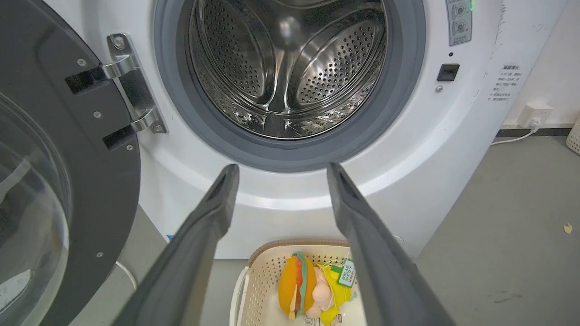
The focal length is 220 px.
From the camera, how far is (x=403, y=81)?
286mm

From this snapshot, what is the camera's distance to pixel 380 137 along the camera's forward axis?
1.138 feet

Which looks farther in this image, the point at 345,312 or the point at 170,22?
the point at 345,312

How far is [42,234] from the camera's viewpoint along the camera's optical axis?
0.591 ft

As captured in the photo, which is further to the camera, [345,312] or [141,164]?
[345,312]

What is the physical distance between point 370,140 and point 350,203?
0.29 meters

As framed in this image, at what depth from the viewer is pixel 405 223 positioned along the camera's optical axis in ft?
1.48

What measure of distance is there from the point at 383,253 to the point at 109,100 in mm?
326

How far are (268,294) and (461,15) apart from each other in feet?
2.00

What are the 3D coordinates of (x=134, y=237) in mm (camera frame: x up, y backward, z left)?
(-247, -674, 478)

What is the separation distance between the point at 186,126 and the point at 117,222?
17.0cm

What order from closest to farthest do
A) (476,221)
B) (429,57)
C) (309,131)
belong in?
(429,57) → (309,131) → (476,221)

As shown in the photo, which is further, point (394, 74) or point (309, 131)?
point (309, 131)

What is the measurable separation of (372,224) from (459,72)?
1.021 feet

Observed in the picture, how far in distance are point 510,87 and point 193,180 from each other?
49.1 centimetres

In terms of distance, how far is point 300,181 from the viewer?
1.350 ft

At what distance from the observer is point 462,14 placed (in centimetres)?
23.7

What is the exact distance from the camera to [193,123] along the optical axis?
0.34 m

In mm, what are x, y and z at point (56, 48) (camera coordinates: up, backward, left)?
(109, -205, 230)

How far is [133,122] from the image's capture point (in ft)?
0.98

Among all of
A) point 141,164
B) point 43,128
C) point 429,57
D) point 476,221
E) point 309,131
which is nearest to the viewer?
point 43,128

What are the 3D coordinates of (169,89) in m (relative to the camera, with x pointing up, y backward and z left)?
(0.096, -0.306, 0.167)

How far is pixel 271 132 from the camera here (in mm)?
467
